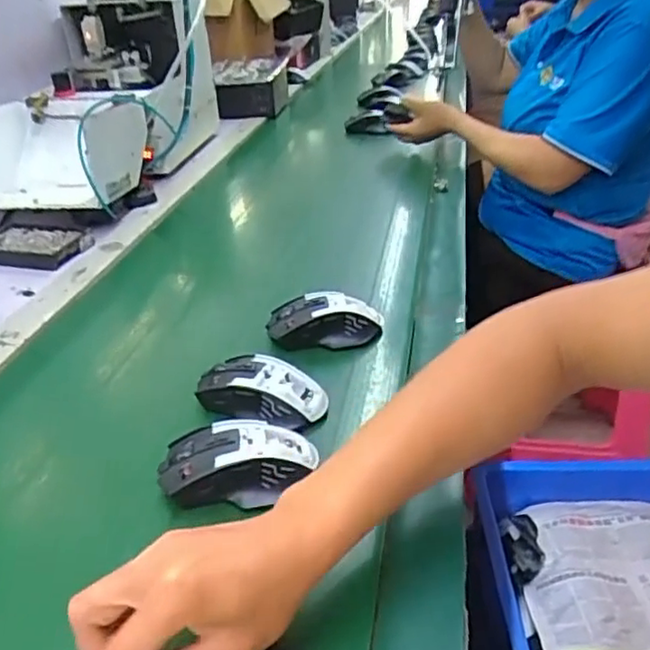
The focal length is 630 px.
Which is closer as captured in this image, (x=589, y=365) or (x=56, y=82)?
(x=589, y=365)

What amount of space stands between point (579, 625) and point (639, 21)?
0.817 metres

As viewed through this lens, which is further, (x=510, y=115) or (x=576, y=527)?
(x=510, y=115)

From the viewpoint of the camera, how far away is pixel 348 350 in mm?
625

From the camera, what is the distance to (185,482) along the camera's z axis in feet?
1.483

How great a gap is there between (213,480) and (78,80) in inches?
33.21

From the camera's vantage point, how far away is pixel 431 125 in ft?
3.663

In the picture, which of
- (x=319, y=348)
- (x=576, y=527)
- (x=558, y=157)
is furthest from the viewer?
(x=558, y=157)

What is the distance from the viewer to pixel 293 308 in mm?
643

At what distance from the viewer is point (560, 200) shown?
1.090m

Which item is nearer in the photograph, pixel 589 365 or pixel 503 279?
pixel 589 365

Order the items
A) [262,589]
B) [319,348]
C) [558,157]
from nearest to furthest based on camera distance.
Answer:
1. [262,589]
2. [319,348]
3. [558,157]

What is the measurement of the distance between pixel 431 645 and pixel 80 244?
2.285 feet

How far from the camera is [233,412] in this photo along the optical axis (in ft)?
1.780

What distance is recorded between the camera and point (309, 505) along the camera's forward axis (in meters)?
0.360

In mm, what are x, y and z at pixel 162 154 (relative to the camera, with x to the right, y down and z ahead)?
(-276, -289, 1076)

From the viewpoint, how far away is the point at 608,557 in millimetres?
846

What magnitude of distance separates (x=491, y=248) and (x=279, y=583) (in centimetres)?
96.0

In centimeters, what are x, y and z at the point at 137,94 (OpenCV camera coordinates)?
(-29.8, -36.7, 101.0)

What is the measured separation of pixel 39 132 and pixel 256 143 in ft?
1.483

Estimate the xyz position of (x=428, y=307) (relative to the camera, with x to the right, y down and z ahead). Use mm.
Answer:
(111, -19, 683)

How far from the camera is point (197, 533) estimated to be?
1.147 feet

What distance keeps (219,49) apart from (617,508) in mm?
1443
